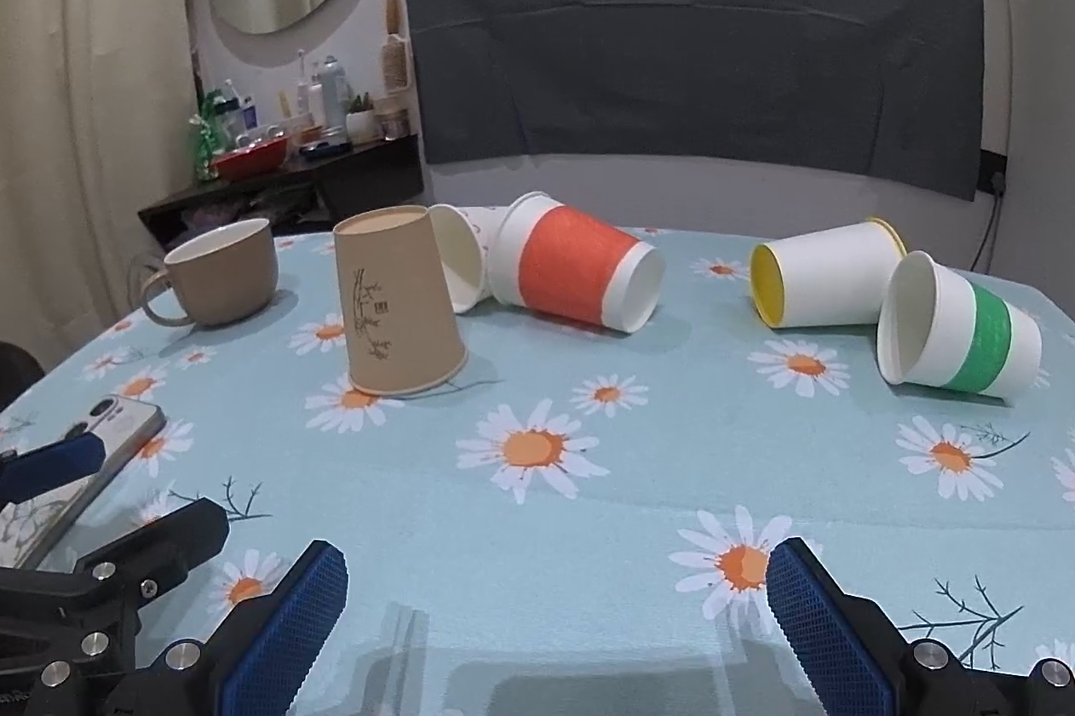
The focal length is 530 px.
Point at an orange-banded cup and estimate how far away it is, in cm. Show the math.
Pixel: (558, 260)
Endpoints: (496, 237), (656, 304)
Size in the image = √((656 − 496)² + (304 − 237)²) = 173 px
Real size ≈ 10.4 cm
Depth = focal length × real size / size in the image = 530 × 10.4 / 173 = 31.9 cm
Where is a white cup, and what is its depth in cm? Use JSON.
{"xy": [945, 334], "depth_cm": 20.2}
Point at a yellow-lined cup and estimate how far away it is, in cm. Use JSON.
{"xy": [832, 276], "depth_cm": 27.0}
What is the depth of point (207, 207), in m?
0.929
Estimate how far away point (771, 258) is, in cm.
28.4
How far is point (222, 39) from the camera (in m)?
0.928
